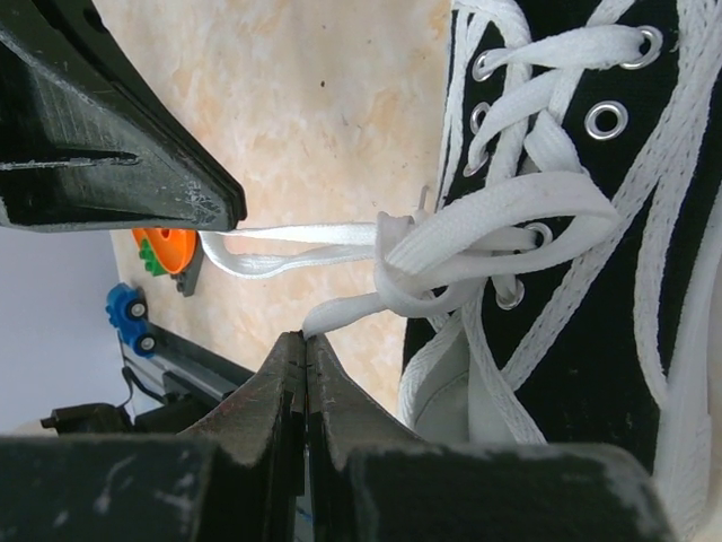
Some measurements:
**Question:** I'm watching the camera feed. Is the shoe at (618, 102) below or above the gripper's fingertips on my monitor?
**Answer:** Above

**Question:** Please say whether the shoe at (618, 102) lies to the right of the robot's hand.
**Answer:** Yes

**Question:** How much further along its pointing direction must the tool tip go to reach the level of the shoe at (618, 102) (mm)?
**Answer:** About 16 mm

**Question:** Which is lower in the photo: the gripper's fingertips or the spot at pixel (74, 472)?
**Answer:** The spot at pixel (74, 472)

